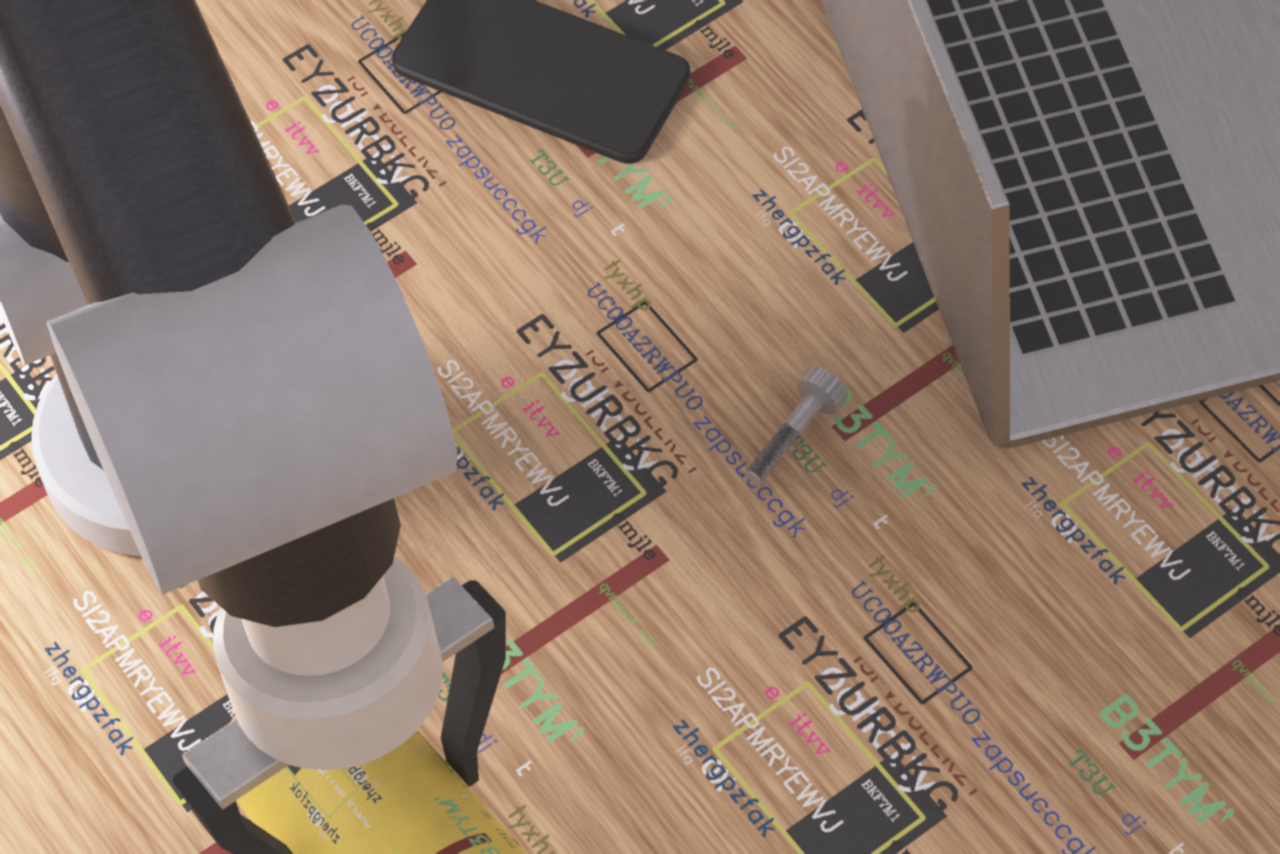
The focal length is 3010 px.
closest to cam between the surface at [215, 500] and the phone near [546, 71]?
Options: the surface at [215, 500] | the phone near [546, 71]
the surface at [215, 500]

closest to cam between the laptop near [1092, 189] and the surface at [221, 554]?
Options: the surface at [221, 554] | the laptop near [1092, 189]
the surface at [221, 554]

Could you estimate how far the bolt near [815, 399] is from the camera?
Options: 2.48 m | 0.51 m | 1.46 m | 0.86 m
1.46 m

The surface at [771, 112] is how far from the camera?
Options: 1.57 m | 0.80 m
1.57 m

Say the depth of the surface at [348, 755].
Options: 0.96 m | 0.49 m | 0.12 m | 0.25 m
0.96 m

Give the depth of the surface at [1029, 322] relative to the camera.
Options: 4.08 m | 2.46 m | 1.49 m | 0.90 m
1.49 m

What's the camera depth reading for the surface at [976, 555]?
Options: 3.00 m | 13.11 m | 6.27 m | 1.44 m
1.44 m

